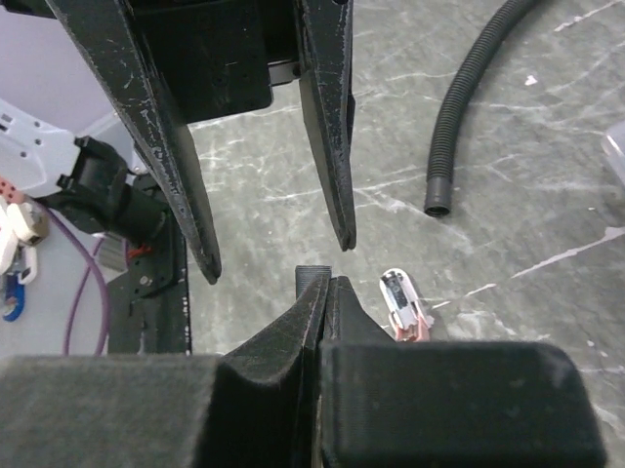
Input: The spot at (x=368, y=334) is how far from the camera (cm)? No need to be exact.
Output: 9 cm
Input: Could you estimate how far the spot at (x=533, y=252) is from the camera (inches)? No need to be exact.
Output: 13 in
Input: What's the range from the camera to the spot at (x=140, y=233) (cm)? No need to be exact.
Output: 54 cm
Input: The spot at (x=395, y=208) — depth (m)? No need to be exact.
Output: 0.42 m
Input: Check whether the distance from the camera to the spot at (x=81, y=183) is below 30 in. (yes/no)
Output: Yes
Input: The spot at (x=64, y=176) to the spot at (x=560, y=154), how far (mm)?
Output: 475 mm
